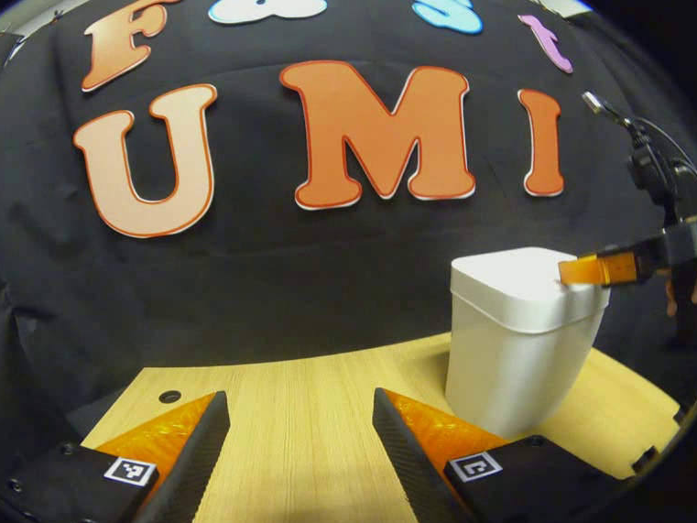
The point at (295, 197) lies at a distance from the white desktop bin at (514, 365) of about 44.3 centimetres.
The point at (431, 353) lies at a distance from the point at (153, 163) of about 73.5 centimetres.
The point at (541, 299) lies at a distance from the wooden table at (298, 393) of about 48.2 centimetres.
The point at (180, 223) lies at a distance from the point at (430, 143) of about 48.7 centimetres.
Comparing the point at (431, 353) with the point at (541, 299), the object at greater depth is the point at (431, 353).
